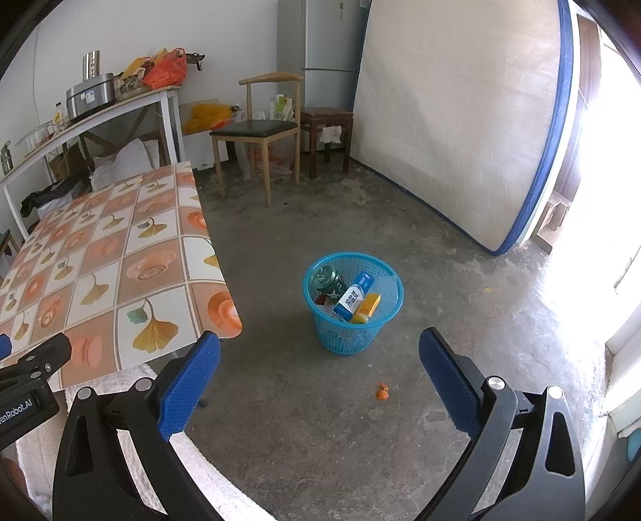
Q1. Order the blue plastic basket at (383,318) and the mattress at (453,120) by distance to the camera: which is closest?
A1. The blue plastic basket is nearer the lens.

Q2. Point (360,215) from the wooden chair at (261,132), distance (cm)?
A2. Around 66.3 cm, point to point.

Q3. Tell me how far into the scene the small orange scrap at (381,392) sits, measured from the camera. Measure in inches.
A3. Around 23.8 in.

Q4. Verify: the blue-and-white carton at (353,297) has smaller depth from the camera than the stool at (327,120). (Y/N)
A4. Y

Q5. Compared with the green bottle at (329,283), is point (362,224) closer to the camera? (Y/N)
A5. N

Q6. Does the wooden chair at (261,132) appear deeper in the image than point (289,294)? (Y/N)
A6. Y

